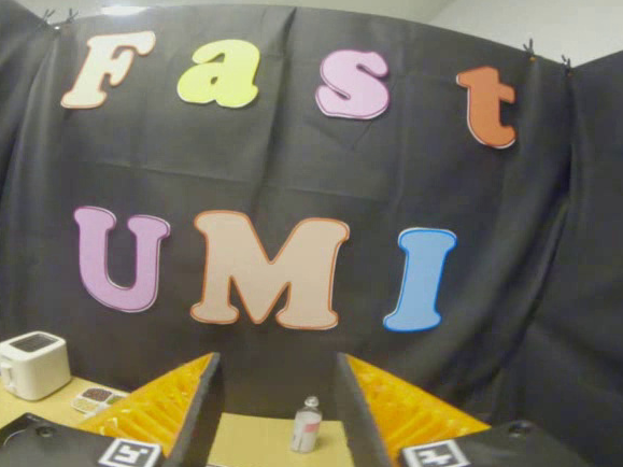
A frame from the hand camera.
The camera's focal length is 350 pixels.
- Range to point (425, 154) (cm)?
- Along the camera's viewing axis, point (425, 154) is 87.8 cm out.
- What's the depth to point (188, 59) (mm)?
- Point (188, 59) appears at a camera distance of 830 mm.
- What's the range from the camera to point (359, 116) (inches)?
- Point (359, 116) has a depth from the camera of 34.5 in.
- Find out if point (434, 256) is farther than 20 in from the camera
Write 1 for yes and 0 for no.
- 1
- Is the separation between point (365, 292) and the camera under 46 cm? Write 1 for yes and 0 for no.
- 0
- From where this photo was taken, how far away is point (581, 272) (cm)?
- The estimated depth of point (581, 272) from the camera is 76.5 cm.
